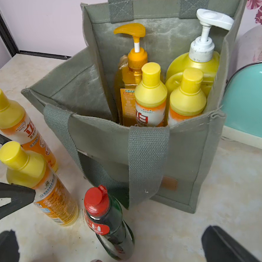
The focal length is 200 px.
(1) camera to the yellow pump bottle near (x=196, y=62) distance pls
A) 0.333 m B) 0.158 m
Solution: A
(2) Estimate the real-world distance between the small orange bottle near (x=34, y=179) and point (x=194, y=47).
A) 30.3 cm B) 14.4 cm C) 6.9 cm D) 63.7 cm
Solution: A
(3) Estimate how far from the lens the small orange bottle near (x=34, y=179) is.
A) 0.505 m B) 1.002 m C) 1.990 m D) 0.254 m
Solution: D
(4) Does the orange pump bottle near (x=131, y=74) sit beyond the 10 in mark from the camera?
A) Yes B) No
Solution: A
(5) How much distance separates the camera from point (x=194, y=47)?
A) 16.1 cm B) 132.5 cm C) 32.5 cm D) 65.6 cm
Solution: C
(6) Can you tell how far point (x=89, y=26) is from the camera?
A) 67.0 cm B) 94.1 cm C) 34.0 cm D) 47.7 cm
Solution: C
